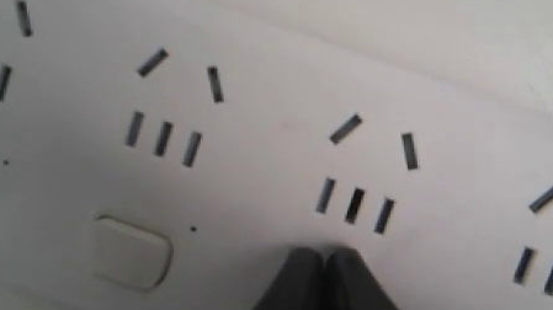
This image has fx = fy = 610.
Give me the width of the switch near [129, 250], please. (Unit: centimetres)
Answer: 1.7 cm
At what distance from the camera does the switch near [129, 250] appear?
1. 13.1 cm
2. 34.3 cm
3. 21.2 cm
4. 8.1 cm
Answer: 1.
